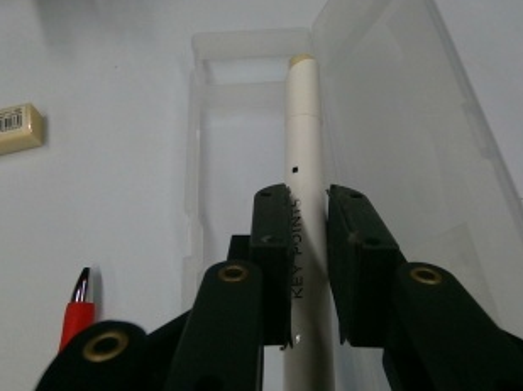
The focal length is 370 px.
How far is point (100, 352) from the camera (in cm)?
5.3
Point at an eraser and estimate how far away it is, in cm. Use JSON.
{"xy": [5, 131], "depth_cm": 19.7}
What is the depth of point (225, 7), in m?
0.263
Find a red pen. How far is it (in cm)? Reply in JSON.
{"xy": [75, 315], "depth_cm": 15.5}
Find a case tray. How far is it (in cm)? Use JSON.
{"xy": [239, 144], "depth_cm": 20.7}
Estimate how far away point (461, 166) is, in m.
0.114
